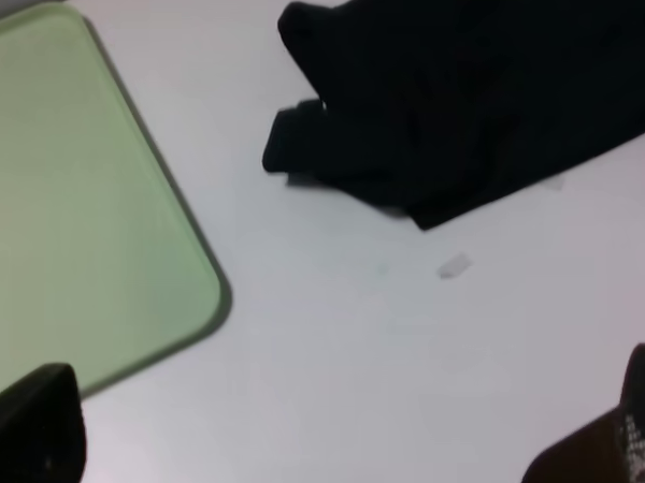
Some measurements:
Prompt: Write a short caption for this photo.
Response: Green tray and black cloth on white

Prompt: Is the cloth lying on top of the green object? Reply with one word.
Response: No

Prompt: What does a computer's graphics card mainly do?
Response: It processes and renders the images that are shown on the screen.

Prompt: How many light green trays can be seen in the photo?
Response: There is one light green tray.

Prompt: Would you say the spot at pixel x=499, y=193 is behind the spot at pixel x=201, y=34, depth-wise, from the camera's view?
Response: No

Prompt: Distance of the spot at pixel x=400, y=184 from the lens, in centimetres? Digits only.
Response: 49.6

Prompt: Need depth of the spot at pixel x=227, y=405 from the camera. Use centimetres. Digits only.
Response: 44.9

